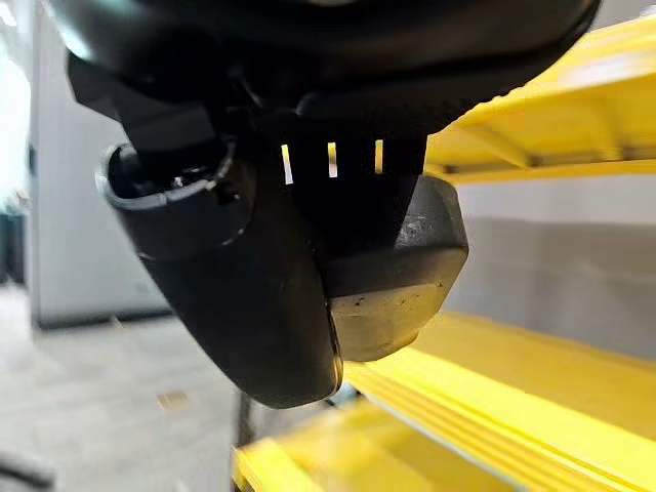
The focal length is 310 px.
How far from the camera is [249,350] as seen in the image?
0.076 meters

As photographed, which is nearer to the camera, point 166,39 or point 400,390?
point 166,39

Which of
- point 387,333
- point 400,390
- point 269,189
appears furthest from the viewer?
point 400,390

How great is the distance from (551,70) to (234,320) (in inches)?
14.15

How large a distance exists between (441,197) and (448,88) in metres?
0.035

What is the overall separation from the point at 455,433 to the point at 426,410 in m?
0.033

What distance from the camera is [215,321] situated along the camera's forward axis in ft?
0.224

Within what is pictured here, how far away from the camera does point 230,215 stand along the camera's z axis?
5.5 cm

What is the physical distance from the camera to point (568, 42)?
4.5cm

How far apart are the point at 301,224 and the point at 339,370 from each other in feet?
0.192

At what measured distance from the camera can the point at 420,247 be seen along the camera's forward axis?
75mm

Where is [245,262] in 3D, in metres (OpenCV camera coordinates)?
(-0.016, 0.001, 0.060)

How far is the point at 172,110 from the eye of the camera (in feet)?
0.163

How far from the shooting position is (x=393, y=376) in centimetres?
36.6

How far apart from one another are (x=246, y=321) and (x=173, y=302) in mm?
16

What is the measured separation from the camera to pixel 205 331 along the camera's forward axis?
0.231ft

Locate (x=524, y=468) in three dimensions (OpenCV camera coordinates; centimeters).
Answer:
(17.4, 18.7, 26.7)

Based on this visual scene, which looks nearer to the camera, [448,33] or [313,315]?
[448,33]

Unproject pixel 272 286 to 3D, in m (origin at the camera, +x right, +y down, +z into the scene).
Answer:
(-0.012, 0.007, 0.066)

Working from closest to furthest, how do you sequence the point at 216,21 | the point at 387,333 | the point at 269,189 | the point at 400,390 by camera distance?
the point at 216,21 → the point at 269,189 → the point at 387,333 → the point at 400,390

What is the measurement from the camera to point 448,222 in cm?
7.8

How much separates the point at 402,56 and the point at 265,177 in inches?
1.21

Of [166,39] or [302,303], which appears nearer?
[166,39]
